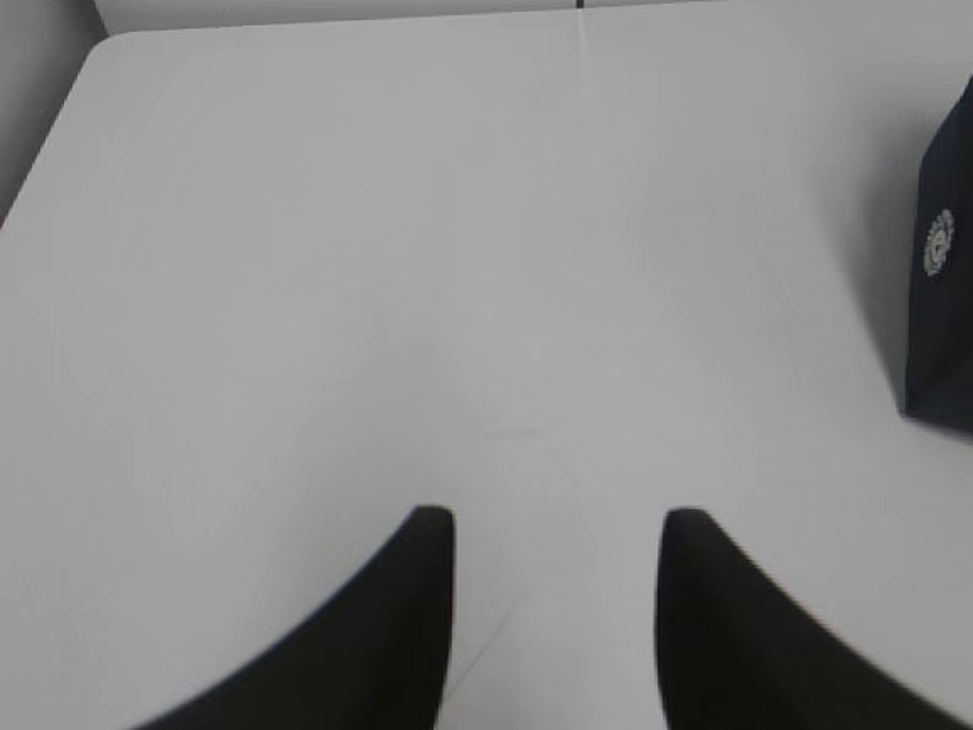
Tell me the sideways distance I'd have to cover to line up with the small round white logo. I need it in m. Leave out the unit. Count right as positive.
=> +0.197
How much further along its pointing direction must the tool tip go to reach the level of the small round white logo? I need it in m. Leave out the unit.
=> 0.312
